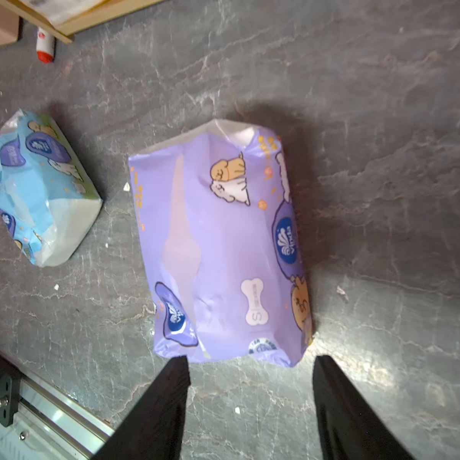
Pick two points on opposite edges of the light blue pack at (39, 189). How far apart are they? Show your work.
True size ~ 15.3 cm
Edge pixels: (1, 128), (75, 248)
Apparent size = sqrt((75 - 1)**2 + (248 - 128)**2) = 141 px
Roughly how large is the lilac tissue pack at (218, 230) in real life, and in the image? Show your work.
True size ~ 12.7 cm
Edge pixels: (203, 124), (236, 357)
Apparent size = sqrt((236 - 203)**2 + (357 - 124)**2) = 235 px
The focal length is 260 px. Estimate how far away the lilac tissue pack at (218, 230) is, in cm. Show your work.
Distance = focal length * true size / apparent size = 260 * 12.7 / 235 = 14.1 cm
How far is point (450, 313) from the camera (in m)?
0.151
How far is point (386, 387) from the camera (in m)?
0.164
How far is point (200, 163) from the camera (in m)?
0.151
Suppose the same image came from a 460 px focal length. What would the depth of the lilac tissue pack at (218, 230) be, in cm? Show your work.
Distance = focal length * true size / apparent size = 460 * 12.7 / 235 = 24.9 cm
